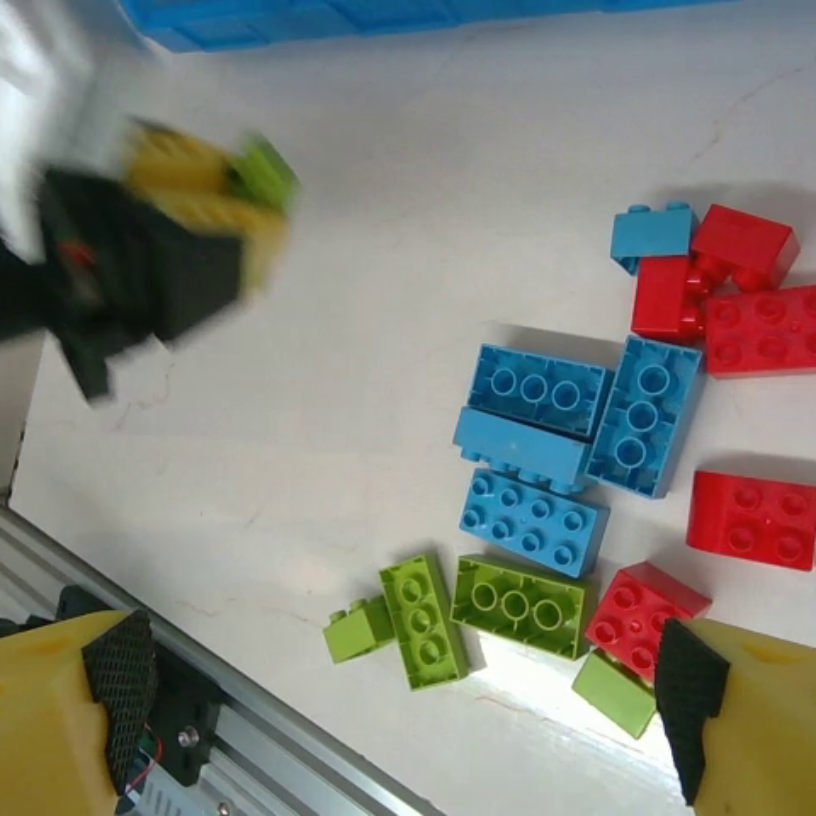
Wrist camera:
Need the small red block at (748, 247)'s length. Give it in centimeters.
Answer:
3.7 centimeters
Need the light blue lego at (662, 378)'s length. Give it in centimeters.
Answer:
6.3 centimeters
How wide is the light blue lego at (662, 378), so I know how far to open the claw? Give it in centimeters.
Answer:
3.4 centimeters
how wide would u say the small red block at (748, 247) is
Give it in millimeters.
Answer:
23 millimeters
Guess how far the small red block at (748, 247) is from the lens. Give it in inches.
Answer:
10.0 inches
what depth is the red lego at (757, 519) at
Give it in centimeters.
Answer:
25.4 centimeters
